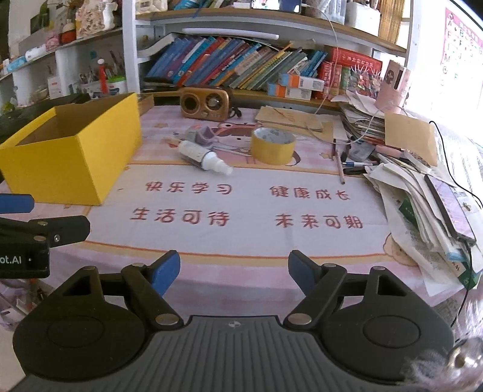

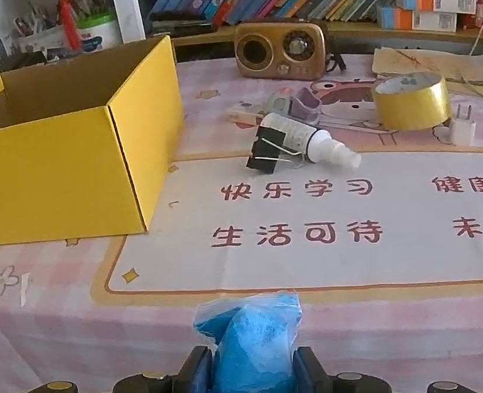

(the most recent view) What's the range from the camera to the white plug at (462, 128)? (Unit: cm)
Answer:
42.4
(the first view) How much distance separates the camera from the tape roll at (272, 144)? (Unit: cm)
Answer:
38.2
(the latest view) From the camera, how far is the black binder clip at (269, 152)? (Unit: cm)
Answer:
40.8
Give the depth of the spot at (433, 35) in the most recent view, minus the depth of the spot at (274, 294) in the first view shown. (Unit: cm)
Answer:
47.8
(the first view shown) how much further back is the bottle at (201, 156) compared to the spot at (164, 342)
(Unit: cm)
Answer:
31.4
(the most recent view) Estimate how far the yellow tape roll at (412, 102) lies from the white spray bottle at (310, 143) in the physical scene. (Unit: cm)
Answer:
12.3
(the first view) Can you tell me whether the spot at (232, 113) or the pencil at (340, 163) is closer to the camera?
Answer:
pencil at (340, 163)
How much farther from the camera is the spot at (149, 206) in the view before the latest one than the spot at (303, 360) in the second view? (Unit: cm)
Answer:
19.1
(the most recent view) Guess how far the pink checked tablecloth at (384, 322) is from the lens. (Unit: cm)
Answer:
26.1
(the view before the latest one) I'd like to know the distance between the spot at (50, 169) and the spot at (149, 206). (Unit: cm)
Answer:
16.7
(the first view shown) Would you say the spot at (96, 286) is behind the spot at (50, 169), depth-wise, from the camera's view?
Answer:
No
